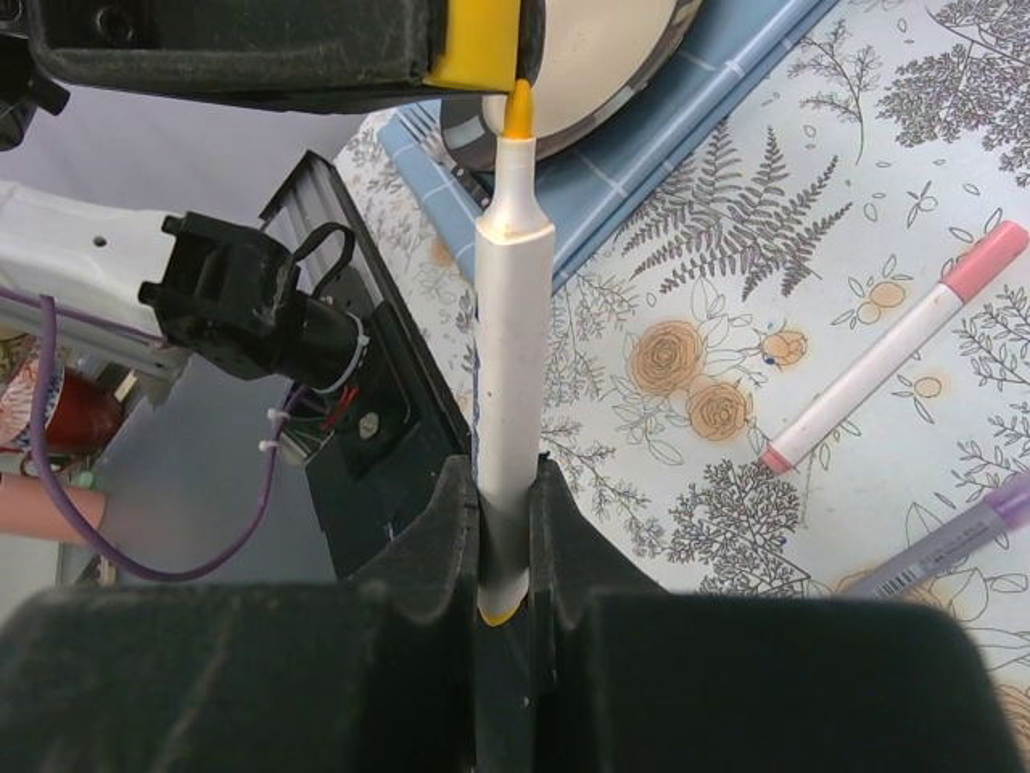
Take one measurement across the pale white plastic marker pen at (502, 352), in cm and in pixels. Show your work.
True span ~ 1.1 cm
Endpoints: (476, 352), (544, 353)
Span in the image = sqrt((544 - 476)**2 + (353 - 352)**2) = 68 px
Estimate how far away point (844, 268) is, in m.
0.27
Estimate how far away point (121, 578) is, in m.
0.63
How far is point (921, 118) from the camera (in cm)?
27.0
